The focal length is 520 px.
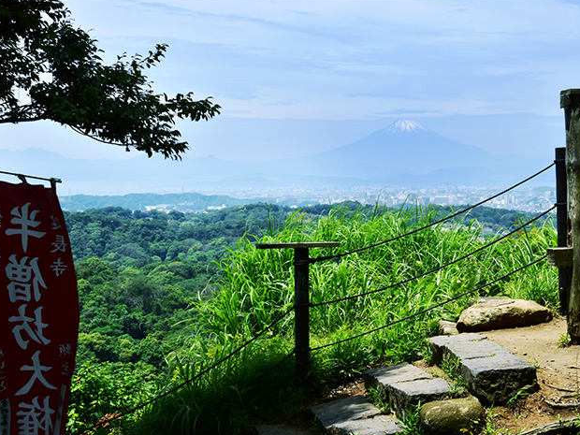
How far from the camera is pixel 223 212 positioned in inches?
1533

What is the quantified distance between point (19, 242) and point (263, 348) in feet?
6.96

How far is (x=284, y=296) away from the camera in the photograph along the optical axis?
5385 millimetres

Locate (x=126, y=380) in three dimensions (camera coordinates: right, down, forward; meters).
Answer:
(-2.74, 2.73, 8.80)

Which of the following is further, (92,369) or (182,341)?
(92,369)

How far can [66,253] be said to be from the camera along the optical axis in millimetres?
3419

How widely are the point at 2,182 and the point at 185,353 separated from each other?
2705 mm

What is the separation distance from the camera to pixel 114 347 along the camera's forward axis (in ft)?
54.0

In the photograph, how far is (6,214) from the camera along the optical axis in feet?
10.5

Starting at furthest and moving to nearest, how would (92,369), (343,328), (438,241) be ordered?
(92,369) → (438,241) → (343,328)

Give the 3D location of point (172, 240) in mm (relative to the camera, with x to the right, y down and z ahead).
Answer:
(-6683, 1334, 29877)

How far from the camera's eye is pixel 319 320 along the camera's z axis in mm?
4945

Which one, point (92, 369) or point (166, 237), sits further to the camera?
point (166, 237)

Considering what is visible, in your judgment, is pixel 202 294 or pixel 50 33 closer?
pixel 50 33

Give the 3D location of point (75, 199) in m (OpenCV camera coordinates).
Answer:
(-27.98, -2.31, 68.47)

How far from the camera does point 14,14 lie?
15.0ft

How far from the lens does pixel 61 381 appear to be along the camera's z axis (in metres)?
3.36

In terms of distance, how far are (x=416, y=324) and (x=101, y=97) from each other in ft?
11.6

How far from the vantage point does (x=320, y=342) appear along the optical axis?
4.47 meters

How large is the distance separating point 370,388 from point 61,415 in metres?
2.08

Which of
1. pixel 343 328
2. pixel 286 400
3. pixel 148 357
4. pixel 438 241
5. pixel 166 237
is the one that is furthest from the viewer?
pixel 166 237

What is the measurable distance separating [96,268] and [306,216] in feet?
57.8

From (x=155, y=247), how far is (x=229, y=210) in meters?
9.80
